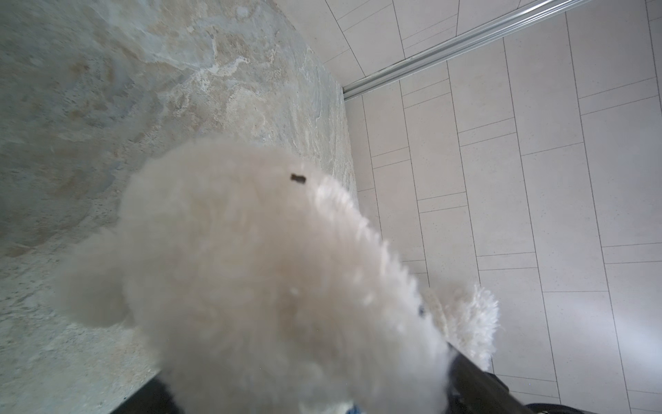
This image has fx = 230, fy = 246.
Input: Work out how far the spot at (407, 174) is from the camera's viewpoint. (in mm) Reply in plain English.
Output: Looking through the camera, the spot at (407, 174) is about 729mm away.
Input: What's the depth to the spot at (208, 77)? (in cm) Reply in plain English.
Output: Along the camera's viewing axis, the spot at (208, 77) is 27.2cm out.
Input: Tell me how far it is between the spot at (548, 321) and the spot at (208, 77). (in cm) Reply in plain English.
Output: The straight-line distance between the spot at (548, 321) and the spot at (208, 77) is 88.6cm.
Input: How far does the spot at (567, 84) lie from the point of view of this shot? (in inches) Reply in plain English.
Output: The distance from the camera to the spot at (567, 84) is 22.0in.
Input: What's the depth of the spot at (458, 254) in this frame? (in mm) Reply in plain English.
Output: The distance from the camera to the spot at (458, 254) is 677mm.
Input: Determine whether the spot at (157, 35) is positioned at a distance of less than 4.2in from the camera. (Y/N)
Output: N
